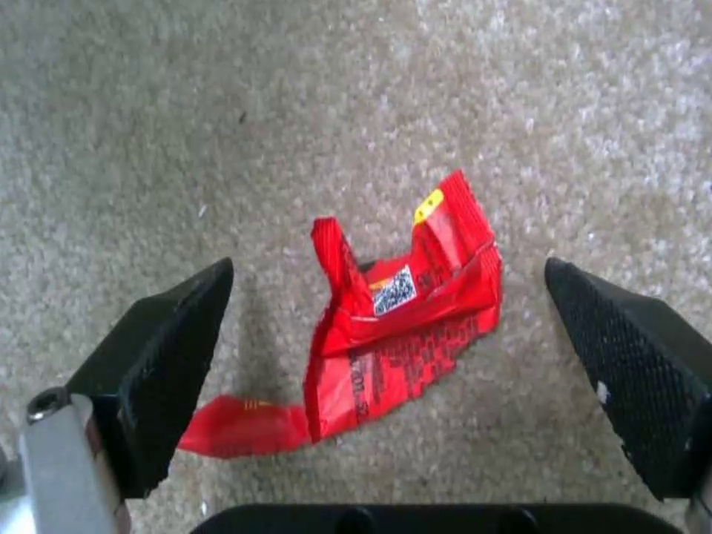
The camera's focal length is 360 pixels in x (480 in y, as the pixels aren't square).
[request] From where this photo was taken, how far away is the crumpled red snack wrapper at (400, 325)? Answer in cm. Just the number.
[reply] 11.1
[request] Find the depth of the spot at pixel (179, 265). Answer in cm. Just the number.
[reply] 13.3
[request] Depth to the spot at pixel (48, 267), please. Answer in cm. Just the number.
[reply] 13.7
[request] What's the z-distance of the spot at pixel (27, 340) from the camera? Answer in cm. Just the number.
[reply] 13.4
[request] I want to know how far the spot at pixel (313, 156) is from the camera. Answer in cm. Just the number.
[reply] 13.7
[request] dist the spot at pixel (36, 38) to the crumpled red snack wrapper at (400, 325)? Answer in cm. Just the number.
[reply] 18.1
